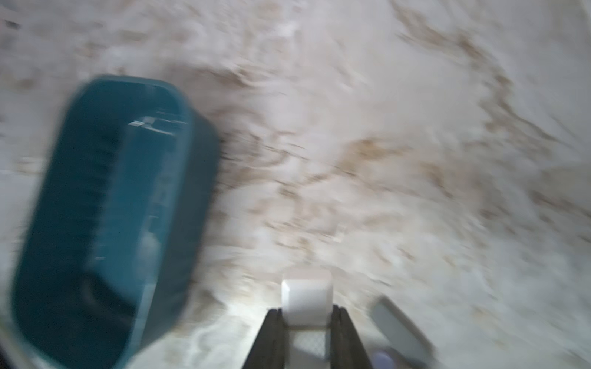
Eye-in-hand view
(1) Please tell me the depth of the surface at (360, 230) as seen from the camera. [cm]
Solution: 22.0 cm or so.
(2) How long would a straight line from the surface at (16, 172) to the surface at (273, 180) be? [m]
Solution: Estimated: 0.407 m.
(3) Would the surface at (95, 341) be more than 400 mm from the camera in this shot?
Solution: no
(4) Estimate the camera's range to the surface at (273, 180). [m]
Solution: It's 0.253 m away.
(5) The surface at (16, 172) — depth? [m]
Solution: About 0.385 m.
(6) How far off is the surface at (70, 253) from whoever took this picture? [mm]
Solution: 286 mm or so.
